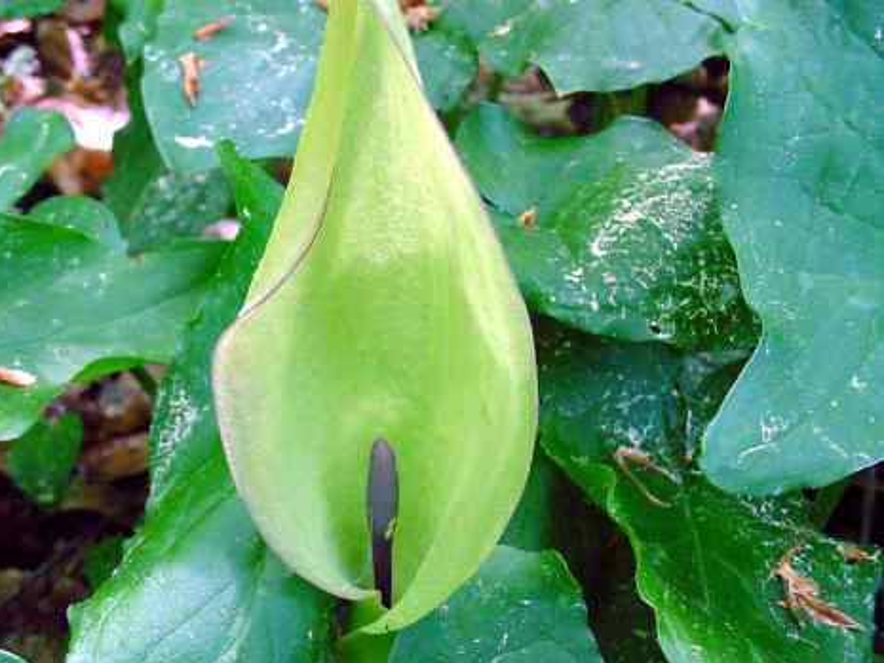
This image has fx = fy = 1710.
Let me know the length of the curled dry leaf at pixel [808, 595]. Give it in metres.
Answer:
0.025 metres
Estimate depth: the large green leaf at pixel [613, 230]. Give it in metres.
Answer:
0.434 metres
